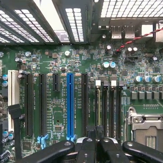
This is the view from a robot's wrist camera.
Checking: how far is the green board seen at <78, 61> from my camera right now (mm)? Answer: 197 mm, roughly.
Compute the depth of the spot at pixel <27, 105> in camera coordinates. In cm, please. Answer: 19.5 cm from the camera.
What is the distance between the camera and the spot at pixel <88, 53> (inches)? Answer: I'd estimate 7.7 in.
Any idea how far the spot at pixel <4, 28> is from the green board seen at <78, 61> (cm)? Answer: Best guess: 9.8 cm.
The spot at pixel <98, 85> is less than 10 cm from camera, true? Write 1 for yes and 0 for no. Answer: 0
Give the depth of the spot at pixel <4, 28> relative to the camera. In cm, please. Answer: The depth is 14.0 cm.
